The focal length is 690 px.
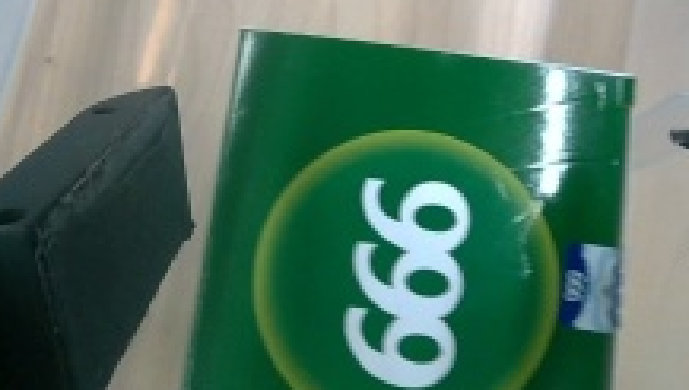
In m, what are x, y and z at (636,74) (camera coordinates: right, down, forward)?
(0.091, -0.037, 0.205)

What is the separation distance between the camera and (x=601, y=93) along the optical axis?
0.12 metres

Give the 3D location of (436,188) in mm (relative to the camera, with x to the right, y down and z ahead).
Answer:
(17, -1, 124)

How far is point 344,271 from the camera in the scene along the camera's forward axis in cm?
12.4

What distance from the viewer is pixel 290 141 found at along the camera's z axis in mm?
126

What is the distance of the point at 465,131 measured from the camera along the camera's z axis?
125 millimetres

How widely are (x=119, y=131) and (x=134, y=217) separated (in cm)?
1.1

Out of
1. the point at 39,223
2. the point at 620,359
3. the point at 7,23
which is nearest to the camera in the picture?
the point at 39,223

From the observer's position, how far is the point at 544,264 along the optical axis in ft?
0.40

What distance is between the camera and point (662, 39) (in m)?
0.20

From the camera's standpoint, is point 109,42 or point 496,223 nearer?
point 496,223

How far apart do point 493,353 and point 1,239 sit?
0.269 ft

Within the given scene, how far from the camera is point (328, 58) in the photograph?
0.418 feet

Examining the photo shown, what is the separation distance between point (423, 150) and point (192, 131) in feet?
0.34

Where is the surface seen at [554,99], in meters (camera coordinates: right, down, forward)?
(0.039, -0.018, 0.125)

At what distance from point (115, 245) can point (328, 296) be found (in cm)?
4.6

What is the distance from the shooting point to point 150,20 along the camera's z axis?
0.21 metres

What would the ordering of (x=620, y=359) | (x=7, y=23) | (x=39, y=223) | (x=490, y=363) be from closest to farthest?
(x=39, y=223) < (x=490, y=363) < (x=620, y=359) < (x=7, y=23)

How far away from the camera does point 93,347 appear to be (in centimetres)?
8.2

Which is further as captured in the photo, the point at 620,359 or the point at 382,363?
the point at 620,359

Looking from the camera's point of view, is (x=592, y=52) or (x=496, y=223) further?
(x=592, y=52)

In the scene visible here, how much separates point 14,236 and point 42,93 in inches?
6.24

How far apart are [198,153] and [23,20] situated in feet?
0.23
